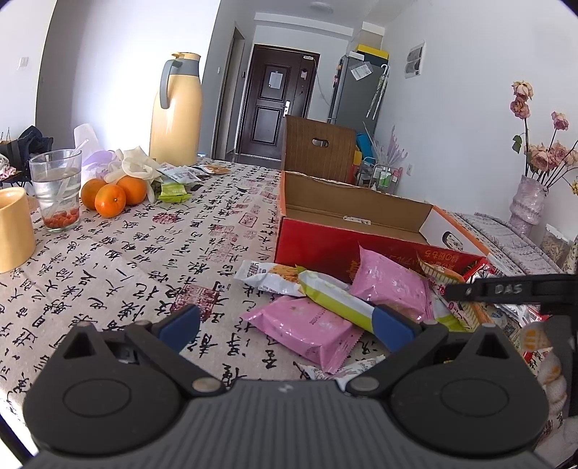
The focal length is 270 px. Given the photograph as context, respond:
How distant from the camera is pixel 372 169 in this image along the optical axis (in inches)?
84.05

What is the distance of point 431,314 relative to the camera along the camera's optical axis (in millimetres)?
230

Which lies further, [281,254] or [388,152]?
[388,152]

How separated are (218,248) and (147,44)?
304.6 centimetres

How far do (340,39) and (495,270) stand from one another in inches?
194.09

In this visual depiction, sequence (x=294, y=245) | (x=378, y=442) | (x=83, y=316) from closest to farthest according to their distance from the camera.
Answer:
(x=378, y=442), (x=83, y=316), (x=294, y=245)

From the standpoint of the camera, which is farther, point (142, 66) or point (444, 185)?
point (142, 66)

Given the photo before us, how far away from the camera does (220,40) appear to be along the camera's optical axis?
234.7cm

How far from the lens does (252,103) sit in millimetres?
4321

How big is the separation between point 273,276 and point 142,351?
0.192 m

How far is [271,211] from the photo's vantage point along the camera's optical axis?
1.549ft

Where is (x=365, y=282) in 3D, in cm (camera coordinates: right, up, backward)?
(7.1, -3.7, -23.3)

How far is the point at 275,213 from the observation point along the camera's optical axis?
47.2 cm

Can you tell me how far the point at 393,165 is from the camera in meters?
2.248

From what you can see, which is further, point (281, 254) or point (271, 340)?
point (281, 254)

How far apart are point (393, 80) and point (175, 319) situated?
10.200 feet

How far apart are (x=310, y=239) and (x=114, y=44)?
134.69 inches

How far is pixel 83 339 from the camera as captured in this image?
2.73 inches

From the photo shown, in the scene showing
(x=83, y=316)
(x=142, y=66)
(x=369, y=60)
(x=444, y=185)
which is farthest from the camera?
(x=369, y=60)

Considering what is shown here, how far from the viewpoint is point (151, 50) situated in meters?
2.070

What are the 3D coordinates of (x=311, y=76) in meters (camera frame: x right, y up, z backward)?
(0.445, 2.867, -4.082)

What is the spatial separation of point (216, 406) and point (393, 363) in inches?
1.90

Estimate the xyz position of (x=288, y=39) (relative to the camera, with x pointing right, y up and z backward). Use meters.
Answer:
(0.035, 3.471, -3.721)
